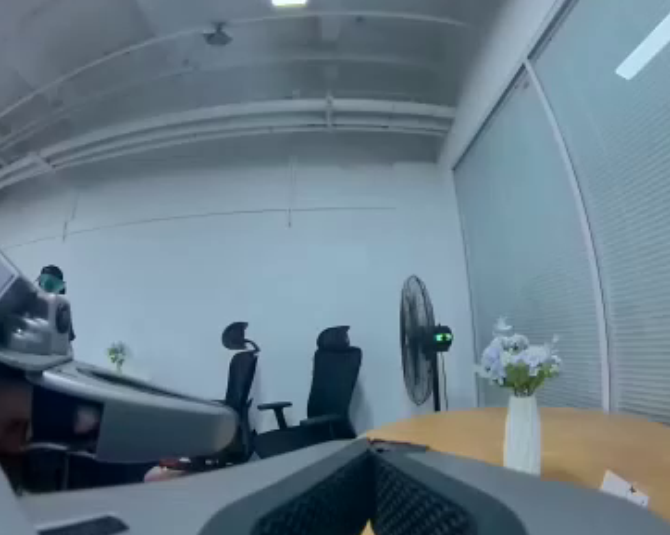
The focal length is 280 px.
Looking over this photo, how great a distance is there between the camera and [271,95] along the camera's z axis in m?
2.275

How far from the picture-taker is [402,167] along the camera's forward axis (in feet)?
8.173

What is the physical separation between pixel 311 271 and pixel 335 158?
3.626 ft

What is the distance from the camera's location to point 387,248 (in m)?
2.277

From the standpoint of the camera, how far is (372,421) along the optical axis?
1.921m

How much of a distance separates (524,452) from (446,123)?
8.027ft

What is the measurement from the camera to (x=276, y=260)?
231.2 centimetres

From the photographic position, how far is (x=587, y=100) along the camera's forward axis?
0.757 metres

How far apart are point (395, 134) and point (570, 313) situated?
2.299m

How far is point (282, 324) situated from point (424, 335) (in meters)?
1.152

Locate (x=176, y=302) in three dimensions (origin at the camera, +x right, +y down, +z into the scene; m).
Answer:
(-1.362, 0.278, 2.250)

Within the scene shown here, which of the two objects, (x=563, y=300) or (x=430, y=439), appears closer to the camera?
(x=430, y=439)

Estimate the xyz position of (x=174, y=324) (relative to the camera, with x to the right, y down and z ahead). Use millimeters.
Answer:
(-1366, 459, 2199)

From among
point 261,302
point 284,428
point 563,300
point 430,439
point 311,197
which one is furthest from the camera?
point 311,197

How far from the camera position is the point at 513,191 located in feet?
4.406

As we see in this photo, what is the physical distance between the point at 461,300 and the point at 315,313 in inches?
45.22

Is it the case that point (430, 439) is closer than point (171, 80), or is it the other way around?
point (430, 439)

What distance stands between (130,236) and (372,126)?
2432 millimetres

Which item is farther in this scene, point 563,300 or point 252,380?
point 252,380

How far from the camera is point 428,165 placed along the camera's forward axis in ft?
8.139

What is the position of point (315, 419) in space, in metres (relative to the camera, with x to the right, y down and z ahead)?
(-0.119, 0.809, 1.366)

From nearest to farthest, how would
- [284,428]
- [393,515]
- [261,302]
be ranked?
[393,515] → [284,428] → [261,302]

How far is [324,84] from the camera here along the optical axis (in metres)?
2.301
